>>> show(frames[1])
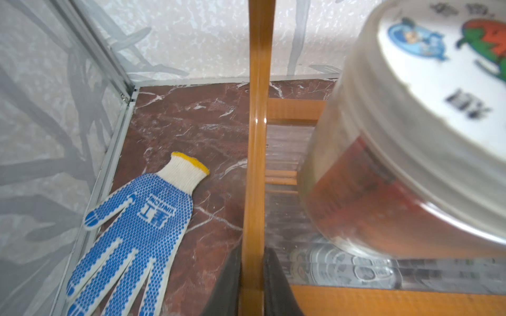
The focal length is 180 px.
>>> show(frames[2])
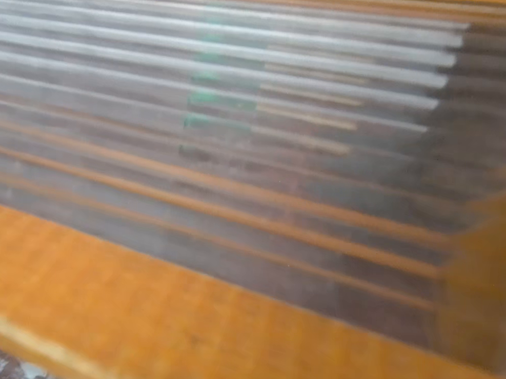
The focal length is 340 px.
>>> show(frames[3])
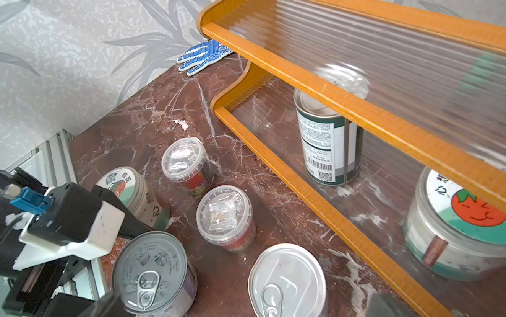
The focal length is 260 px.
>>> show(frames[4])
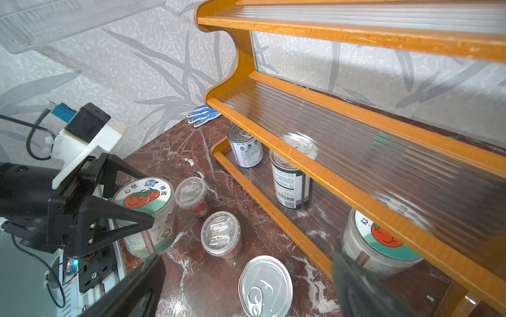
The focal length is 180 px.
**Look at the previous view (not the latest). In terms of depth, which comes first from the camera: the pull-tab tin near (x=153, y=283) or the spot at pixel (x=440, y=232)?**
the spot at pixel (x=440, y=232)

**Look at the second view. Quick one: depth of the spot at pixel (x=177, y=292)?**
5.1 cm

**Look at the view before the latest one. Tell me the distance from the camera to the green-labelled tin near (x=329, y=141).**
28.2 cm

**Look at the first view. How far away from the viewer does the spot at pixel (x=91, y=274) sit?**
22.0 cm

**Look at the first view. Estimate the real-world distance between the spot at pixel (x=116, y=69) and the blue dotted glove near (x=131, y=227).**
30.5 cm

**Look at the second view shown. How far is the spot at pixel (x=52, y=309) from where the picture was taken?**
4.6 cm

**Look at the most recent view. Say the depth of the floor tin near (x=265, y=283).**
25.3 cm

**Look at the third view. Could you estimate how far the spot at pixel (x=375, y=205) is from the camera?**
33.1 cm

